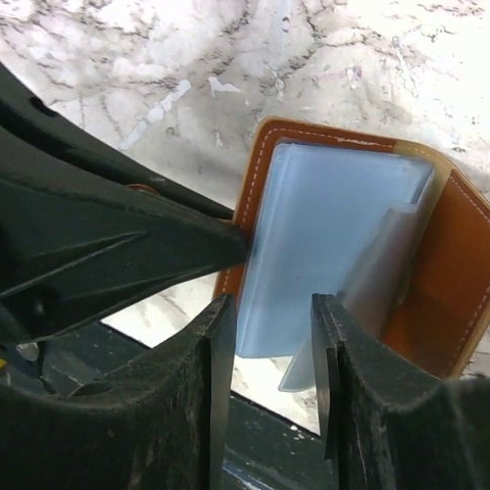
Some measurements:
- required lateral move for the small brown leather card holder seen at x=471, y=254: Right.
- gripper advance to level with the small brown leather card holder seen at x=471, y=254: 1 cm.
